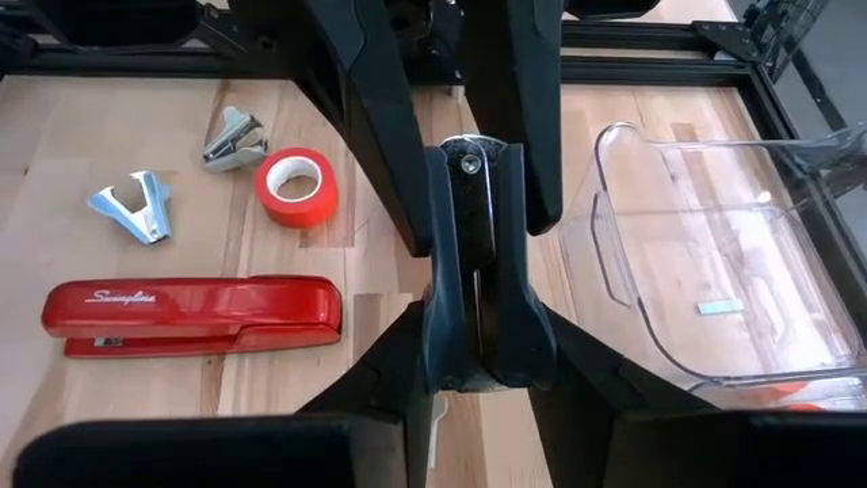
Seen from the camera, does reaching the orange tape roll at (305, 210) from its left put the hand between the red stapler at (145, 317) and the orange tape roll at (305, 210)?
yes
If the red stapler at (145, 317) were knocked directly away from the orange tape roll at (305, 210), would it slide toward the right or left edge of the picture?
left
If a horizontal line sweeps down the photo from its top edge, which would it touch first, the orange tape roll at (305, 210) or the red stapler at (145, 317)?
the orange tape roll
